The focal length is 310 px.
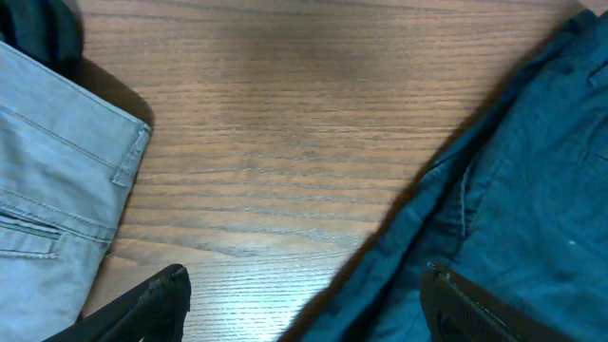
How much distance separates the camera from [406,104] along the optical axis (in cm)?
25.5

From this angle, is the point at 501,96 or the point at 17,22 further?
the point at 501,96

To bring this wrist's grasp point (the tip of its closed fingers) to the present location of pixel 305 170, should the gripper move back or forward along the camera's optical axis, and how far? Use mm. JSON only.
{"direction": "forward", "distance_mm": 155}

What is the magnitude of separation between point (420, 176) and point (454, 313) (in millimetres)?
194

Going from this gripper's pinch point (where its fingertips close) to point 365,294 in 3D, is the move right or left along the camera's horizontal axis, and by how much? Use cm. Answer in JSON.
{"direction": "right", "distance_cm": 4.6}

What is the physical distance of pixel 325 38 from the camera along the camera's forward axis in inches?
9.88

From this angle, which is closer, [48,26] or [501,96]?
[48,26]

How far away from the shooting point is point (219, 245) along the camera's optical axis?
247 mm

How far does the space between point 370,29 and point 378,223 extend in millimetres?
160

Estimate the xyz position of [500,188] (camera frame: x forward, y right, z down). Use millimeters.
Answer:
(228, 144, 13)

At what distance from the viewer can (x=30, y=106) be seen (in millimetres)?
203

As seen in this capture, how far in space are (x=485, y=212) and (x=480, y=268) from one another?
0.043m

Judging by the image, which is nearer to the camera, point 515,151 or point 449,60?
point 515,151

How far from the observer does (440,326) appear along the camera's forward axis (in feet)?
0.269

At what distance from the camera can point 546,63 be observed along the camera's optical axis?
0.797 ft

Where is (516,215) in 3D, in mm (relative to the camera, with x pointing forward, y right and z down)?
(235, 161, 34)

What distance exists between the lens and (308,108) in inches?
9.86

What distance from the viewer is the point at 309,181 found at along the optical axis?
25.1 centimetres

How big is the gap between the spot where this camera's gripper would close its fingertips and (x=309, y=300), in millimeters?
172

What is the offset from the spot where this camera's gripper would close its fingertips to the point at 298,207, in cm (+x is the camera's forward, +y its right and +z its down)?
(15.5, -0.5, -0.4)

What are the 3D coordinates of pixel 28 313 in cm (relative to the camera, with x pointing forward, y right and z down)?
(20.0, -18.2, 9.3)

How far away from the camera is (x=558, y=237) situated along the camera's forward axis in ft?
0.796

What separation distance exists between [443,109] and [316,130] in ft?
0.353

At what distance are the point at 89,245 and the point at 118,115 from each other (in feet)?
0.305

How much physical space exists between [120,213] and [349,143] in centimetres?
18.3
